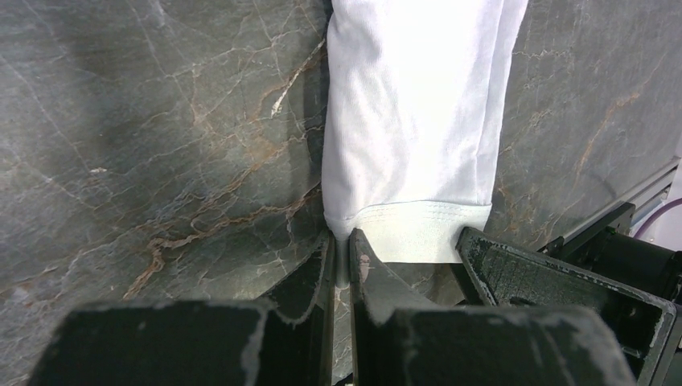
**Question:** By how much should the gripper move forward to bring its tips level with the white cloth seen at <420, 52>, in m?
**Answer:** 0.049 meters

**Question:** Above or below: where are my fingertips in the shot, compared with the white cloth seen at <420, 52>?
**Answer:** Below

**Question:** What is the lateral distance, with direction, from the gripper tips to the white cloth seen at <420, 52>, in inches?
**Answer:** Right by 1.2 inches

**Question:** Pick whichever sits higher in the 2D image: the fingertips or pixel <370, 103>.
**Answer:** Pixel <370, 103>

